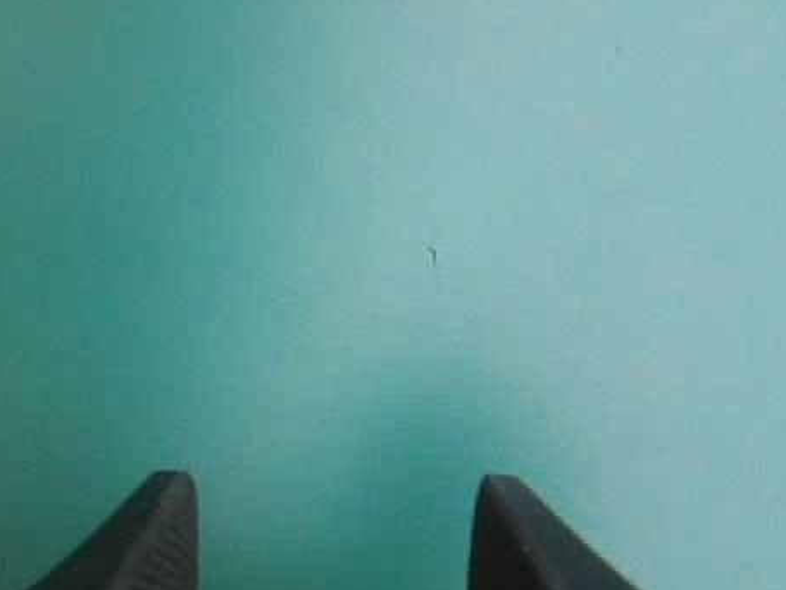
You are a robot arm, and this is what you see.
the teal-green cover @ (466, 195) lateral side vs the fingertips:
right
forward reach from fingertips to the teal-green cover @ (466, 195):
17 centimeters
